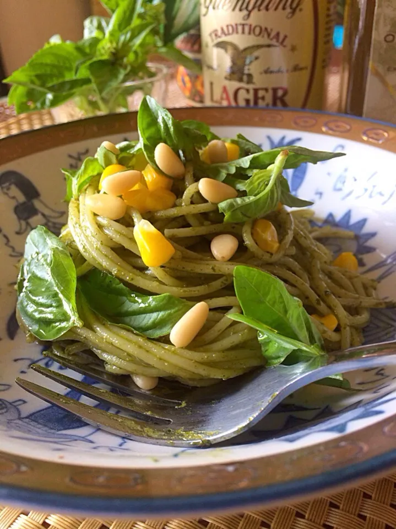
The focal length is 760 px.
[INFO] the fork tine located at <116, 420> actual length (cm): 5
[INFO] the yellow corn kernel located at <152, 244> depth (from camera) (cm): 19
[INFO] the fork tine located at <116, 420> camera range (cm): 17
